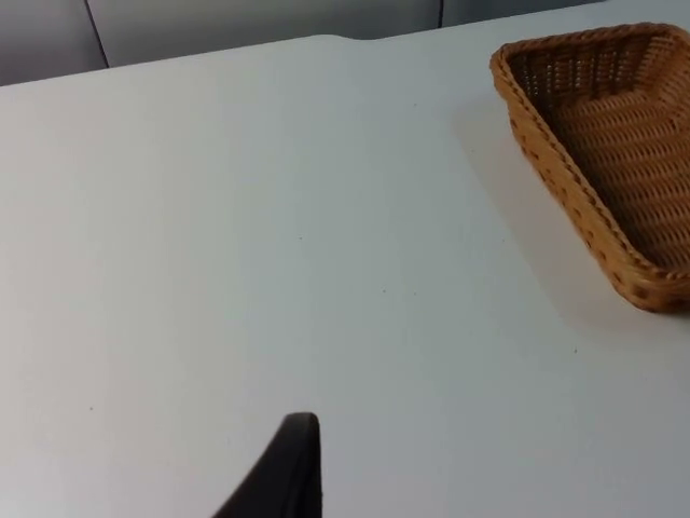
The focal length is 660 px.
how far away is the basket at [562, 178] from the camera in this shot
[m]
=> 0.514 m
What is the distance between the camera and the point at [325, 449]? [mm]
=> 417 mm
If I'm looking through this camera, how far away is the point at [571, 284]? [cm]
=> 50.0 cm
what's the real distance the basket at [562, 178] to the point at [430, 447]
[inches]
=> 9.3 in
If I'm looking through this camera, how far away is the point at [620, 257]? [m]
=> 0.448 m
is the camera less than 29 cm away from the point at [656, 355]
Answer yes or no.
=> no
